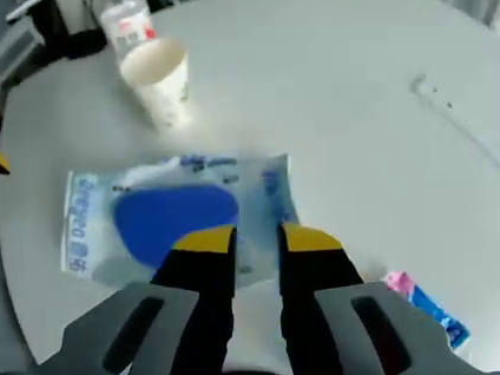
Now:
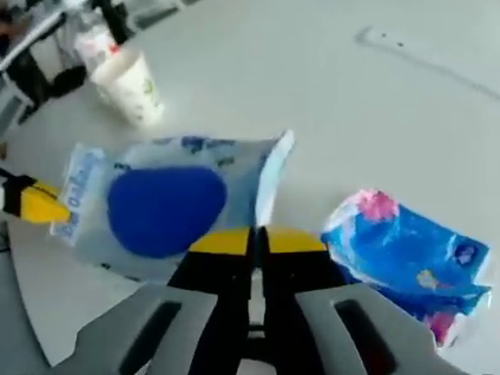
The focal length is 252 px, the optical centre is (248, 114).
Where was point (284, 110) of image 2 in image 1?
[327, 155]
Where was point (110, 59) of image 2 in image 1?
[144, 46]
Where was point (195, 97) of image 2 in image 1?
[231, 110]
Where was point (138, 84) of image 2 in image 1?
[175, 90]
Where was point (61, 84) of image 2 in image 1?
[80, 44]
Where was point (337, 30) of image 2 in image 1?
[390, 68]
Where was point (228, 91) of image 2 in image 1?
[269, 113]
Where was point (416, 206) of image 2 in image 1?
[421, 285]
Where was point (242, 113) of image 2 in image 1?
[282, 147]
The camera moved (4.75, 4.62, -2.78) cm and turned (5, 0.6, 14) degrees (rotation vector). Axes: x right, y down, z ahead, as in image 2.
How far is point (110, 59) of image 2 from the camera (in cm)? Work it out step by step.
Match in image 1: (144, 46)
Lens distortion: too large to triangulate
Depth ≈ 27.1 cm
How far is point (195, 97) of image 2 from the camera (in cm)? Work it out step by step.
Match in image 1: (231, 110)
Lens distortion: small
Without the rotation = (231, 110) rotated by (-5, -0.6, -14) degrees = (231, 136)
Parallax in y = 136 − 97 = 39 px
Pixels from centre = 136 − 114 = 22 px
Depth = (focal length × move down − pixels from centre × move ahead) / parallax = (252 × 4.62 − 22 × (-2.78)) / 39 = (1164.24 − (-61.16)) / 39 = 1225.4 / 39 = 31.4 cm
